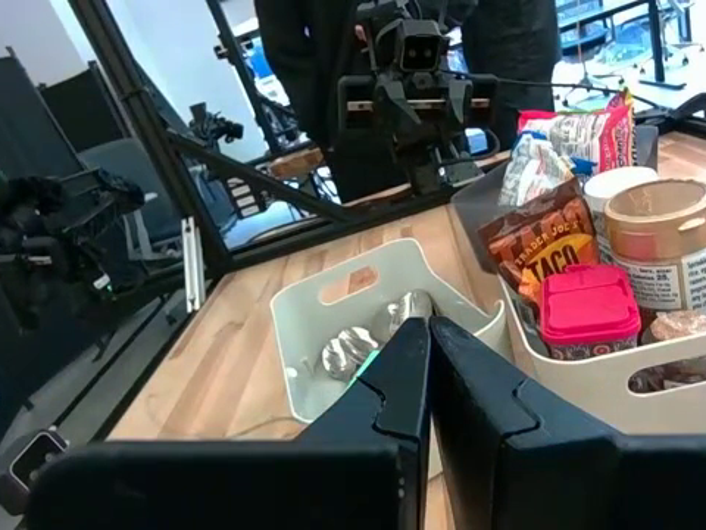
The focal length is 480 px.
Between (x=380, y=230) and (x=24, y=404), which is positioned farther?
(x=24, y=404)

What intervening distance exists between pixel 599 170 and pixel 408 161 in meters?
0.334

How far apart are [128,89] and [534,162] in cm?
56.5

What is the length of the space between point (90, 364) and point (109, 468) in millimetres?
3437

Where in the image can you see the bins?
(658, 331)

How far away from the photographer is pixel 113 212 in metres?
0.956

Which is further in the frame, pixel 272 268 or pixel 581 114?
pixel 272 268

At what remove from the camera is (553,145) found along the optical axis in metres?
0.425

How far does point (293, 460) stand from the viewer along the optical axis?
35 millimetres

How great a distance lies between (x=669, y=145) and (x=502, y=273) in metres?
0.493

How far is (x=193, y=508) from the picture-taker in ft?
0.123

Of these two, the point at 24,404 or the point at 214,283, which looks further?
the point at 24,404

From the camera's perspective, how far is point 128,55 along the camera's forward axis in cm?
68.2

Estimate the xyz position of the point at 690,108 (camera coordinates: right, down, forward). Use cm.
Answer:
(47.6, -22.1, 63.4)

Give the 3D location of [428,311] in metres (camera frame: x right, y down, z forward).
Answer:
(0.068, 0.041, 0.419)

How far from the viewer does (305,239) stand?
77.3 centimetres

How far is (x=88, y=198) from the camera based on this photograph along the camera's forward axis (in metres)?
0.964

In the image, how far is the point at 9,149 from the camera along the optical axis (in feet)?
9.595
